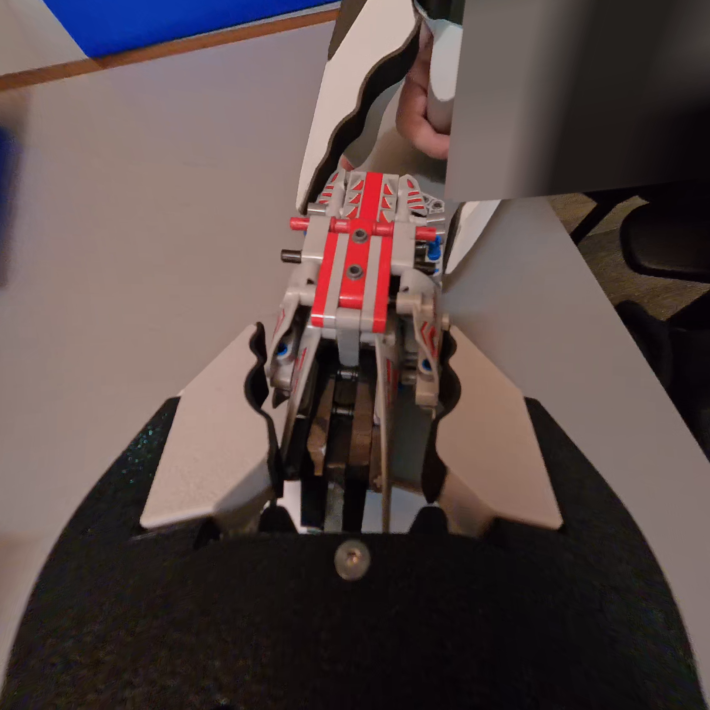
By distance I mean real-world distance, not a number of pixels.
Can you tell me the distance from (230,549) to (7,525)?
0.213m

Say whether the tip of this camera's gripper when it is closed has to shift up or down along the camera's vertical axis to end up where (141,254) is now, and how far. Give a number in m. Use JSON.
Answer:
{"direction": "up", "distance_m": 0.059}

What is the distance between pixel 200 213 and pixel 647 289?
1.353 metres

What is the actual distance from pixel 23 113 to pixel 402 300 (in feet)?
1.362

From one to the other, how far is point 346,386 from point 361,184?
0.317 ft

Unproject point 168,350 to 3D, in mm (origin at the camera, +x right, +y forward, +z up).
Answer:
(-122, 194, 3)

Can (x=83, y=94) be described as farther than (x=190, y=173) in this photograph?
Yes

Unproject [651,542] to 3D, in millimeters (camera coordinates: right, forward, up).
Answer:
(150, 151, -95)

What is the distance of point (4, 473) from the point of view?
0.567ft

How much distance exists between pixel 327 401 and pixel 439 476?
4.9 cm

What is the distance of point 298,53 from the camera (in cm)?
28.5

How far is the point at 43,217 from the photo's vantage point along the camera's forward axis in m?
0.233

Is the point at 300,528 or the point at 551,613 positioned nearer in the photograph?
the point at 551,613

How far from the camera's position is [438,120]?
18.0cm

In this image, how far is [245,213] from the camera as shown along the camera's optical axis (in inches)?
8.96

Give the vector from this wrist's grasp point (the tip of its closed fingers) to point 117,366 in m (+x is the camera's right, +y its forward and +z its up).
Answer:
(-0.153, 0.039, -0.022)

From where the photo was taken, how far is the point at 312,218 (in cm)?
11.3

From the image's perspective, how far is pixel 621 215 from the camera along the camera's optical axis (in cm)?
110.3

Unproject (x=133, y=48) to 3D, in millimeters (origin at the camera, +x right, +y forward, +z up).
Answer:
(-221, 297, 306)

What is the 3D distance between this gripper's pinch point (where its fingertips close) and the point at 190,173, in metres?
0.208

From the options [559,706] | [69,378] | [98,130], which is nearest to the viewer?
[559,706]

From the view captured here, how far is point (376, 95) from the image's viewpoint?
0.483ft

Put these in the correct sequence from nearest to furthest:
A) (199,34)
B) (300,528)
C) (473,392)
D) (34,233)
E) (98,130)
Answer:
1. (473,392)
2. (300,528)
3. (34,233)
4. (98,130)
5. (199,34)

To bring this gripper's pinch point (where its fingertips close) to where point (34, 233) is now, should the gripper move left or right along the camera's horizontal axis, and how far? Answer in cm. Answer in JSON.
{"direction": "left", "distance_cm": 24.5}

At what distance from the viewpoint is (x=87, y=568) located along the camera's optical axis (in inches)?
2.05

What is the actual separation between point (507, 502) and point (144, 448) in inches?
3.34
